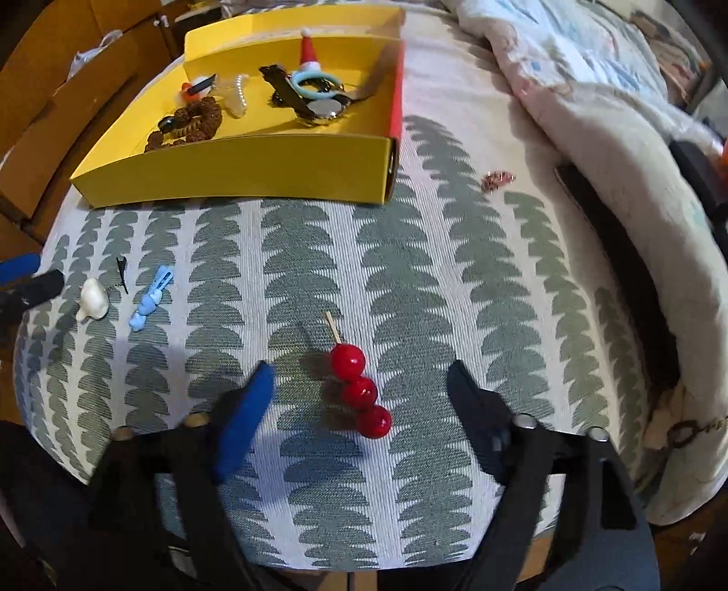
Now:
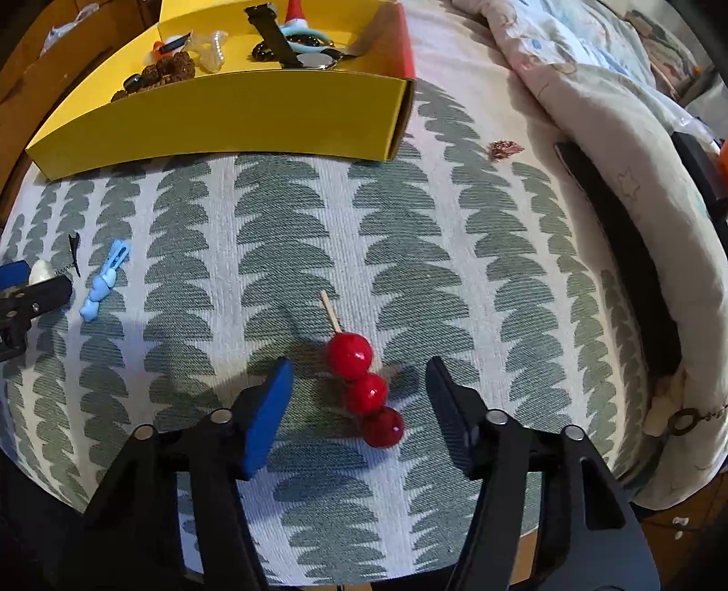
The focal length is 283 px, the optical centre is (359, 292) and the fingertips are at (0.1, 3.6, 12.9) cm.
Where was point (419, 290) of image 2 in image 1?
[409, 312]
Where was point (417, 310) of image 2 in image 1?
[406, 328]
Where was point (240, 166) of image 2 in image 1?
[265, 209]
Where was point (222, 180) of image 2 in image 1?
[250, 221]
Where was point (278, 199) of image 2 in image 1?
[296, 237]
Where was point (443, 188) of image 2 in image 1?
[436, 223]
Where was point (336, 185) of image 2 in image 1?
[343, 225]
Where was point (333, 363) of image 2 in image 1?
[335, 368]
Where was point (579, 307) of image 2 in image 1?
[566, 324]
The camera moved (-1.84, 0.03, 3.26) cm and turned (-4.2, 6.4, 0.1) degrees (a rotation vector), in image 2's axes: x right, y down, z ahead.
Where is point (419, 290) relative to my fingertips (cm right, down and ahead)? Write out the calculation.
Match in image 1: (409, 312)
Lens distortion: small
With the camera's turn undone = (409, 312) rotated by (4.2, -6.4, -0.1) degrees = (377, 291)
Disparity in x = 377 - 419 = -42 px
Pixels from centre = 377 - 359 = 18 px
Depth = (focal length * move right - pixels from centre * move ahead) / disparity = (283 * (-1.84) - 18 * 3.26) / (-42) = (-520.72 - 58.68) / (-42) = -579.4 / (-42) = 13.8 cm
Right of the camera = (x - centre x) * depth / focal length = (419 - 359) * 13.8 / 283 = 2.9 cm
Down from the camera = (y - centre y) * depth / focal length = (290 - 292) * 13.8 / 283 = -0.1 cm
From the fingertips = (right, down, depth) - fingertips = (2.9, -0.1, 13.8) - (0.1, 3.6, 12.9) = (2.8, -3.7, 0.9) cm
Between the fingers? no
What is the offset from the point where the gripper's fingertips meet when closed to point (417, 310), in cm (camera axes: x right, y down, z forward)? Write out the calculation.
Match in image 1: (406, 328)
Lens distortion: small
With the camera's turn undone = (406, 328) rotated by (4.2, -6.4, -0.1) degrees = (374, 307)
Disparity in x = 374 - 417 = -43 px
Pixels from centre = 374 - 359 = 15 px
Depth = (focal length * move right - pixels from centre * move ahead) / disparity = (283 * (-1.84) - 15 * 3.26) / (-43) = (-520.72 - 48.9) / (-43) = -569.62 / (-43) = 13.2 cm
Right of the camera = (x - centre x) * depth / focal length = (417 - 359) * 13.2 / 283 = 2.7 cm
Down from the camera = (y - centre y) * depth / focal length = (310 - 292) * 13.2 / 283 = 0.8 cm
From the fingertips = (right, down, depth) - fingertips = (2.7, 0.8, 13.2) - (0.1, 3.6, 12.9) = (2.6, -2.8, 0.3) cm
Between the fingers? no
